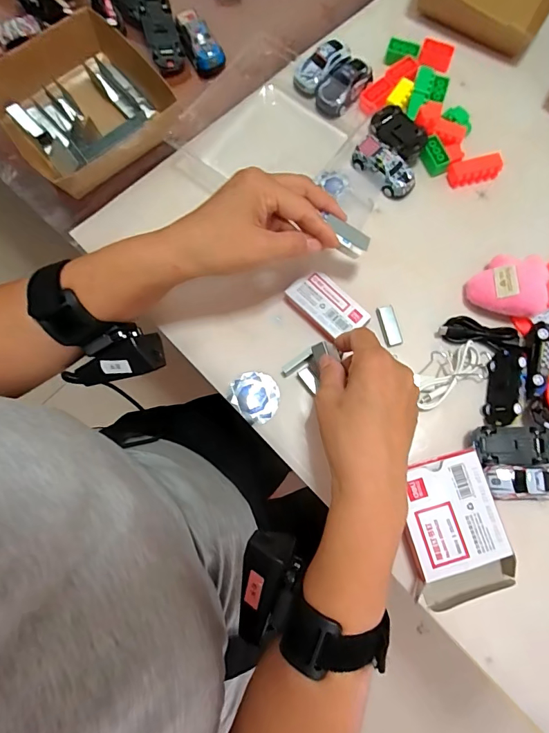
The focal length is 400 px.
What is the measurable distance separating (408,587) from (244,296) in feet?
0.921

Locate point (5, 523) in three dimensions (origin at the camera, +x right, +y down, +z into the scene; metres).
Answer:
(-0.133, 0.080, 0.212)

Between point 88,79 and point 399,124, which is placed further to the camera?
point 88,79

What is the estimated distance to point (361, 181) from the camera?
1.248 ft

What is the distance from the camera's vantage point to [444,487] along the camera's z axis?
28.8cm

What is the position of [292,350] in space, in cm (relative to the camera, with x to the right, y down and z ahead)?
(1.9, -1.2, 35.2)

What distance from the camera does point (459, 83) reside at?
40.7cm

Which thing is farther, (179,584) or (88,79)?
(88,79)

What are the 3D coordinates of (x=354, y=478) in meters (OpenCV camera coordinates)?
(0.048, 0.066, 0.224)

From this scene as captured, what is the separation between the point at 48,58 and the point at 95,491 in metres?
0.400

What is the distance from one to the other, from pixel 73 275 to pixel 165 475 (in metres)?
0.203

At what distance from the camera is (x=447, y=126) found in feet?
1.242

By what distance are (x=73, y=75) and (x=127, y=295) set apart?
266 millimetres

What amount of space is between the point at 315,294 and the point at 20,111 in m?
0.327

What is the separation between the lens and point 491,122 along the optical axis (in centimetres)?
40.5

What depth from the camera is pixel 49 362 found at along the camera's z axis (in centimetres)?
33.4

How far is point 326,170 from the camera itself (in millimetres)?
394

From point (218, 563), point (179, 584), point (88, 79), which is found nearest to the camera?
point (179, 584)

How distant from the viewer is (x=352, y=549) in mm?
219

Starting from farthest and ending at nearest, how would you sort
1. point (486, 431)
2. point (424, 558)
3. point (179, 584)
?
point (486, 431)
point (424, 558)
point (179, 584)

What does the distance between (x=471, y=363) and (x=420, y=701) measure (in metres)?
1.366

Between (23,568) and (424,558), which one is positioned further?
(424,558)

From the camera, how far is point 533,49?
1.335 ft
